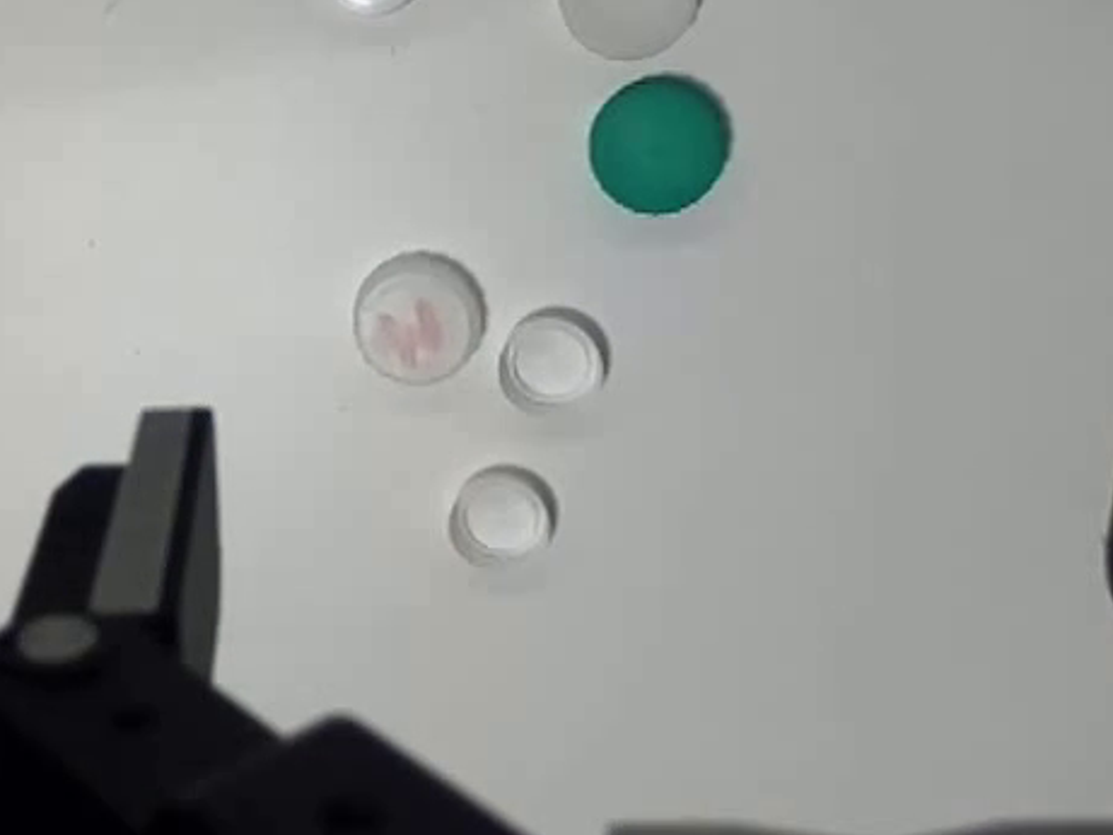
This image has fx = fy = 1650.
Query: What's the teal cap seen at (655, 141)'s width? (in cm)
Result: Around 4.2 centimetres across.
